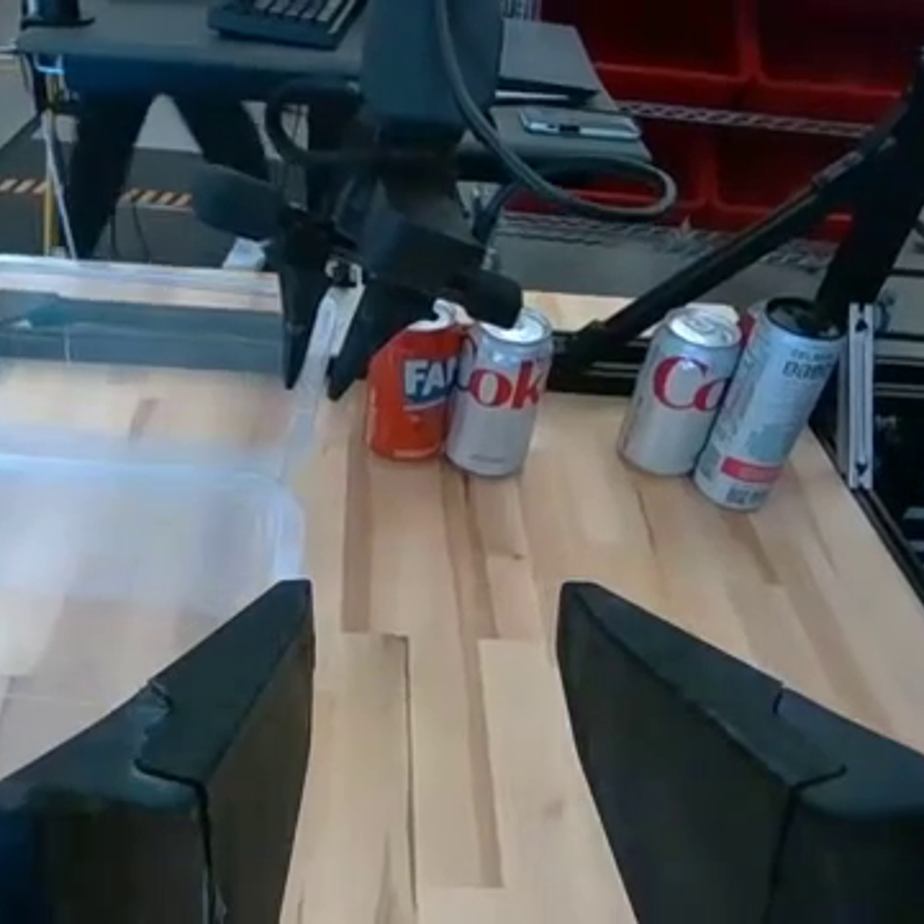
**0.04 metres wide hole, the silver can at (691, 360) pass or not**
No.

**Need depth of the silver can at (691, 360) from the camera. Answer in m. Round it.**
0.60 metres.

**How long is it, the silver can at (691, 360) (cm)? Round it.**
13 centimetres.

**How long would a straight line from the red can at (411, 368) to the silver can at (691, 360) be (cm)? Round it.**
20 centimetres.

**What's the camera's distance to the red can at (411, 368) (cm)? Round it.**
59 centimetres.

